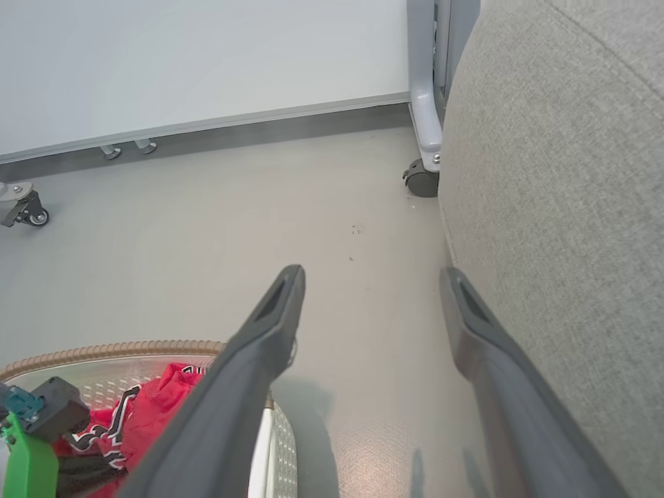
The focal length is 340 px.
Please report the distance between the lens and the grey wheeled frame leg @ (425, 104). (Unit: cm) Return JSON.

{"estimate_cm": 56}

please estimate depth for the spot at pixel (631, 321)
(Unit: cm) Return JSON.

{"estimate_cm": 10}

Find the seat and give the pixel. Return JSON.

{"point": [642, 208]}

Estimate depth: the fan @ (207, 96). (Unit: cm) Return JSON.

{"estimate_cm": null}

